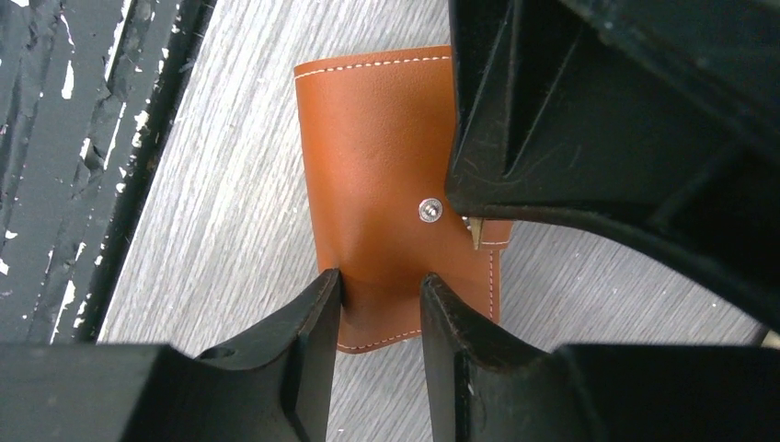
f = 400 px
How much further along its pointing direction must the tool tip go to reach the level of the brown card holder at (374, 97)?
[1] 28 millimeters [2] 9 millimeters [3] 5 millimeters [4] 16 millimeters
1

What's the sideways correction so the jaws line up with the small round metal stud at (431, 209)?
19 millimeters to the right.

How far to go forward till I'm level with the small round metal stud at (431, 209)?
10 millimeters.

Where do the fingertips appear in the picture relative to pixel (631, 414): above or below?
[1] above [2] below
1

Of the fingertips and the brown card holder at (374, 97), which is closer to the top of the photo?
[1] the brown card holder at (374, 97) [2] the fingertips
1

